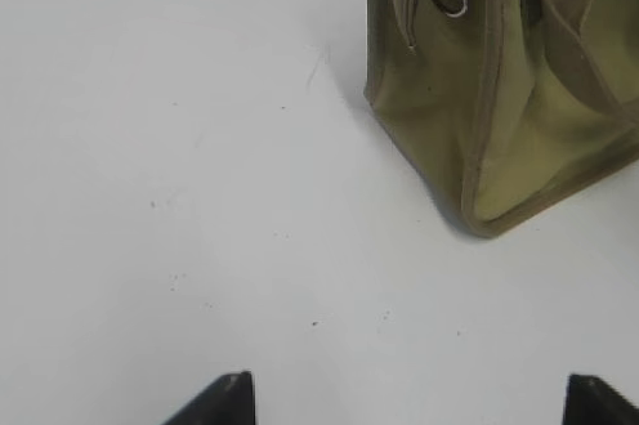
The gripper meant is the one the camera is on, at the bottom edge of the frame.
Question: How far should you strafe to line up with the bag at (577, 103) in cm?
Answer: right: 10.4

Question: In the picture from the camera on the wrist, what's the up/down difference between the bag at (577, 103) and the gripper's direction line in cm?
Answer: up: 1.8

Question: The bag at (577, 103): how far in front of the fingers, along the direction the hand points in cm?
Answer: 28.3

